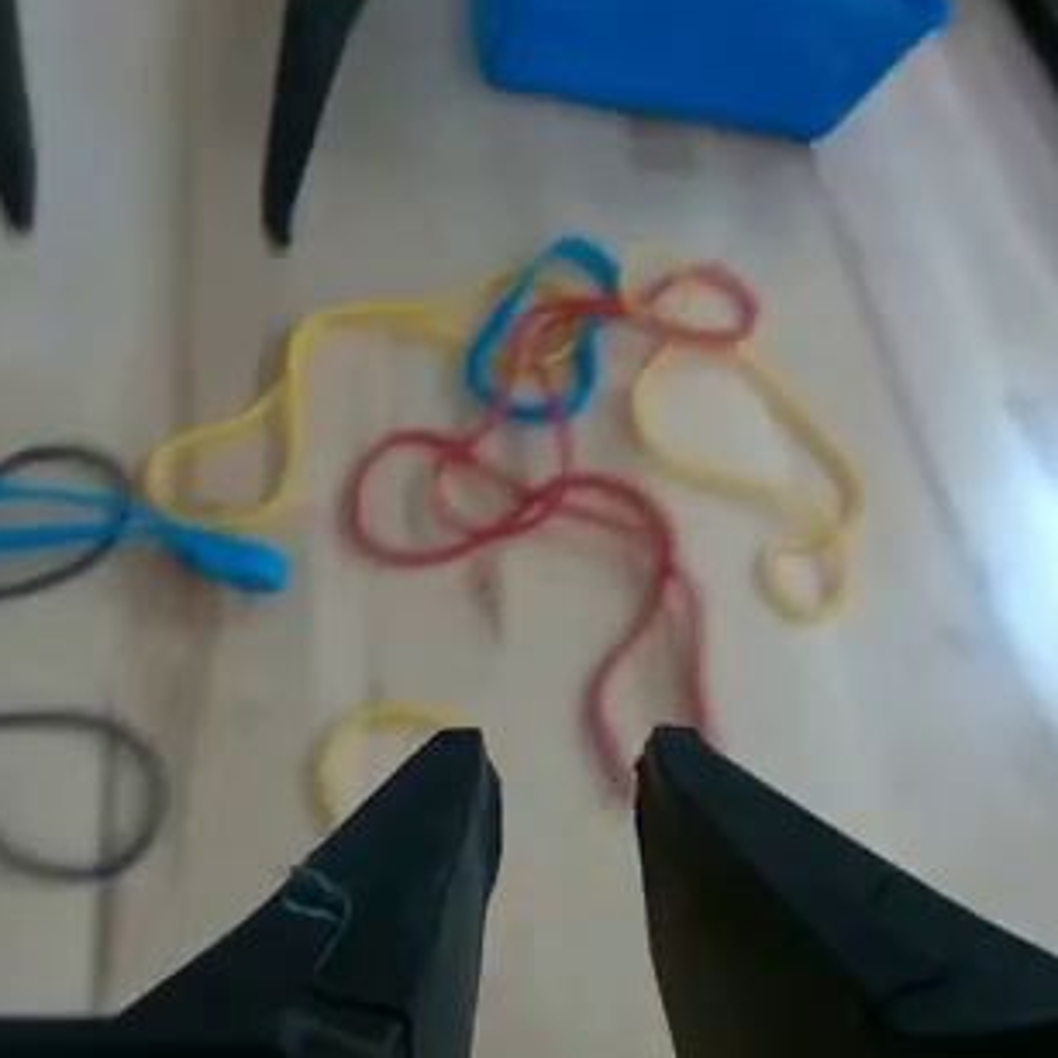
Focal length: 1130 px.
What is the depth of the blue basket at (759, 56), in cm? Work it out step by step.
Actual size ≈ 13.6 cm
Opposite edges: (480, 62), (897, 62)
Size in the image = 897 − 480 = 417 px
Depth = focal length × actual size ÷ size in the image = 1130 × 13.6 ÷ 417 = 36.9 cm
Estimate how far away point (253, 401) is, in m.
0.278
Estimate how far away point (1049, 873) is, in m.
0.263
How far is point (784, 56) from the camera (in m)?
0.360
